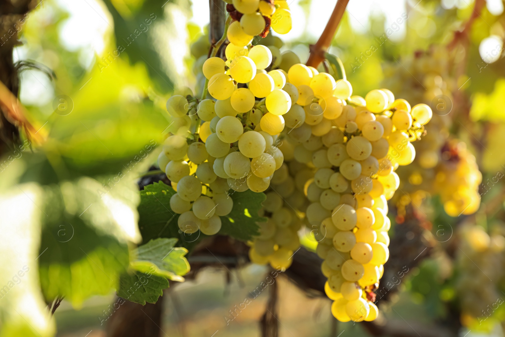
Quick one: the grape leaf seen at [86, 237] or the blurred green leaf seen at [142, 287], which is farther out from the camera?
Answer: blurred green leaf
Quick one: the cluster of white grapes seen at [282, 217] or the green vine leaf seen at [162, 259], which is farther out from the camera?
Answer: cluster of white grapes
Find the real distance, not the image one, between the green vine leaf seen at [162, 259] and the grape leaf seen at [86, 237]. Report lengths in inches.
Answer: 4.5
